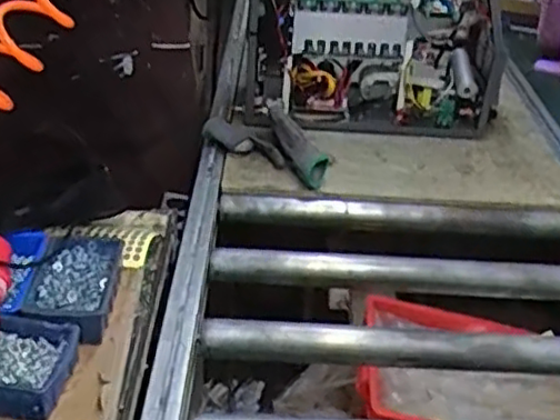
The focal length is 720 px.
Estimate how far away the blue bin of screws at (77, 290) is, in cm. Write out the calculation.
Edge pixels: (120, 240), (80, 341)
True size ≈ 13.1 cm
Size in pixels = sqrt((120 - 80)^2 + (341 - 240)^2) = 109 px
Distance = focal length * true size / size in pixels = 720 * 13.1 / 109 = 86.5 cm
